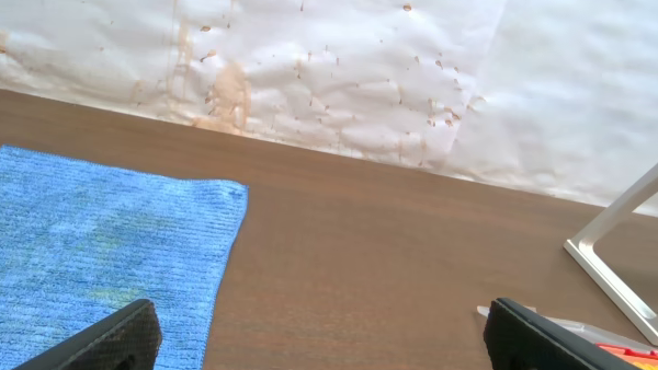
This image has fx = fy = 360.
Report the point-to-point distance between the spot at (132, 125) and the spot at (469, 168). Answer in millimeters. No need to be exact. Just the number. 582
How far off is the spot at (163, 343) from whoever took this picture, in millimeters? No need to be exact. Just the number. 252
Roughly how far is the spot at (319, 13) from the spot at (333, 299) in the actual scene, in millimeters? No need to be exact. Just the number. 421
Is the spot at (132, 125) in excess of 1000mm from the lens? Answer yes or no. no
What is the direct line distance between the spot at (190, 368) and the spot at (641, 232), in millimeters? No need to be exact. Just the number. 761
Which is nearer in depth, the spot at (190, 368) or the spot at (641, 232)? spot at (190, 368)
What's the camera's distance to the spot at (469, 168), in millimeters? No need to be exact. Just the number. 662
